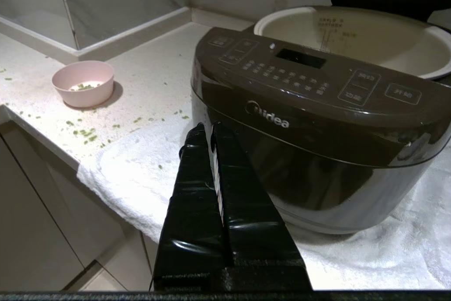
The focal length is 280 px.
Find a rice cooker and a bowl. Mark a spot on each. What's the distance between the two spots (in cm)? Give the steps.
Rice cooker: pixel (334, 87), depth ≈ 21.7 cm
Bowl: pixel (83, 80), depth ≈ 59.4 cm
Gap across the image ≈ 35.1 cm
Depth gap = 59.4 − 21.7 = 37.7 cm
Total distance = √(gap across the image² + depth gap²) = √(35.1² + 37.7²) = 51.5 cm
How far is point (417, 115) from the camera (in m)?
0.193
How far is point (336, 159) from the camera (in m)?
0.218
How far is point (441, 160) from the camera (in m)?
0.398
